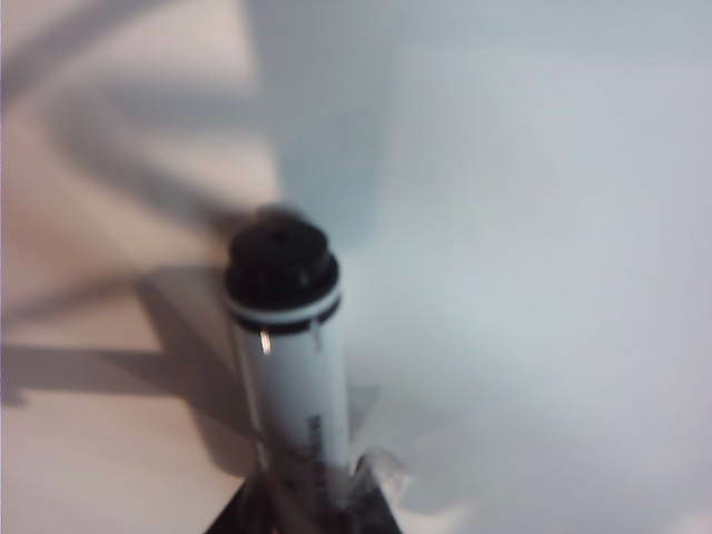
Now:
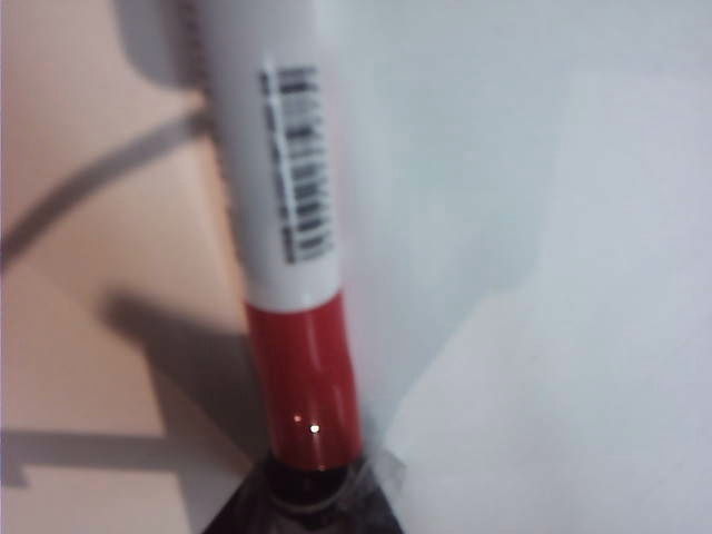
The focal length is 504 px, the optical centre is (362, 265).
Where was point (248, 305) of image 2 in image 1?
moved
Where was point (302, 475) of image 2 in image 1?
moved
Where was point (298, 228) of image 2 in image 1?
moved
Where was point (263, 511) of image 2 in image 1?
on the gripper
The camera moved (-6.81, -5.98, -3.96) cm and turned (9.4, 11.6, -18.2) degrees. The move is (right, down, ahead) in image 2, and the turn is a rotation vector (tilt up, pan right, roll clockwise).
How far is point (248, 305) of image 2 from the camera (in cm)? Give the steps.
In image 1: it moved, so can't triangulate
Depth ≈ 7.3 cm
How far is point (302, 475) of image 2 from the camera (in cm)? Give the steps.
In image 1: it moved, so can't triangulate
Depth ≈ 8.2 cm
